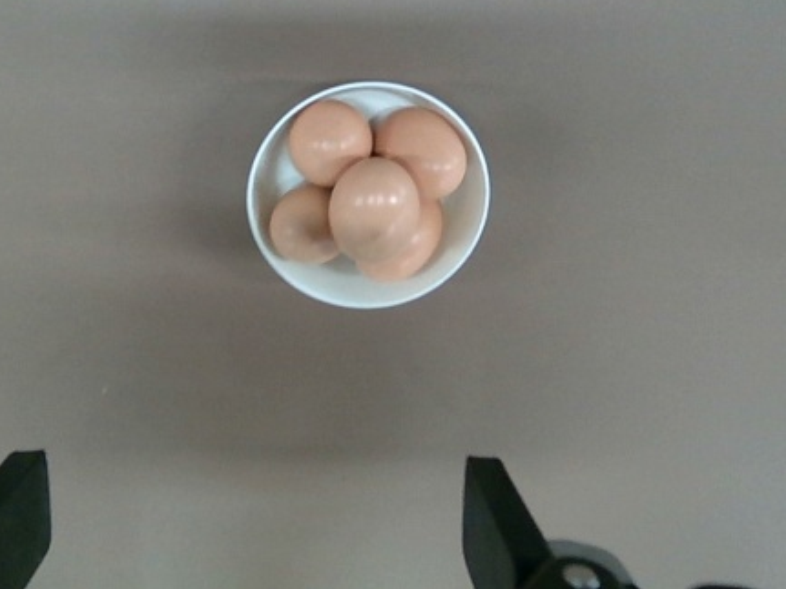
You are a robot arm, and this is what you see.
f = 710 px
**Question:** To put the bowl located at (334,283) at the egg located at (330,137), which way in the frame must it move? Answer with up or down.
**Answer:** up

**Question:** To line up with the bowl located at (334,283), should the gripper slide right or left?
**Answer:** right

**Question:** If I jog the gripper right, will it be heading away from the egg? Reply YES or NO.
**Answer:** NO

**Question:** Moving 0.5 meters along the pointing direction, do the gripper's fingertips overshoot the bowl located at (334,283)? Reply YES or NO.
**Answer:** YES

